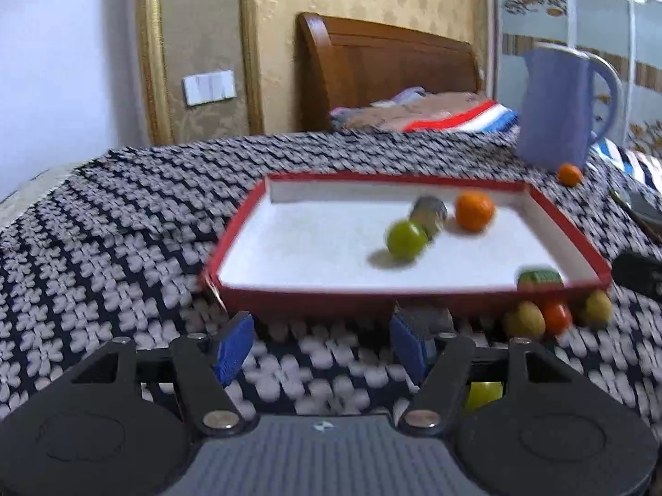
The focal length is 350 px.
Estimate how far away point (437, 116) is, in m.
1.331
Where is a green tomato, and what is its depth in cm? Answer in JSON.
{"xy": [406, 238], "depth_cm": 27.7}
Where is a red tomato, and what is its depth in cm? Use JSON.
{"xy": [556, 314], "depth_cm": 20.1}
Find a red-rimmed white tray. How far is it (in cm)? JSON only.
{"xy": [301, 248], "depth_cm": 31.2}
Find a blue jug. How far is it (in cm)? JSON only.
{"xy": [556, 118], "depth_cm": 48.3}
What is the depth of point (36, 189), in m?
0.531
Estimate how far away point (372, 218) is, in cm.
35.7
